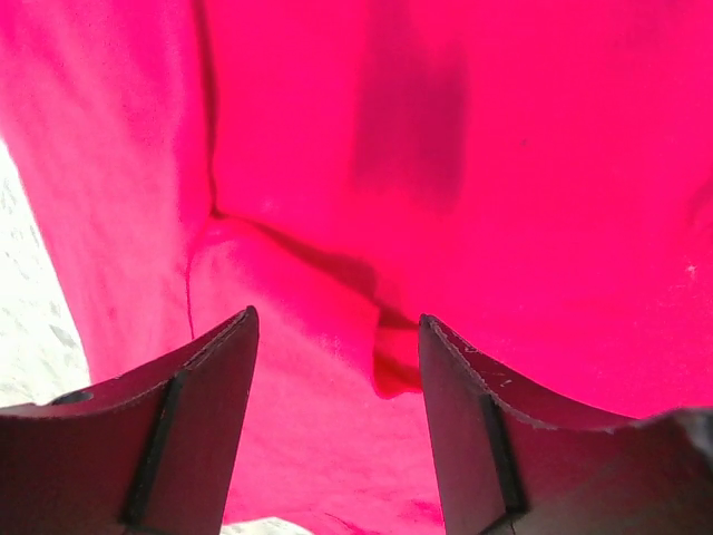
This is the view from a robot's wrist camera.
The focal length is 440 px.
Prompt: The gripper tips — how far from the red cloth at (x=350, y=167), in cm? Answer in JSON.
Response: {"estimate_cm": 7.4}

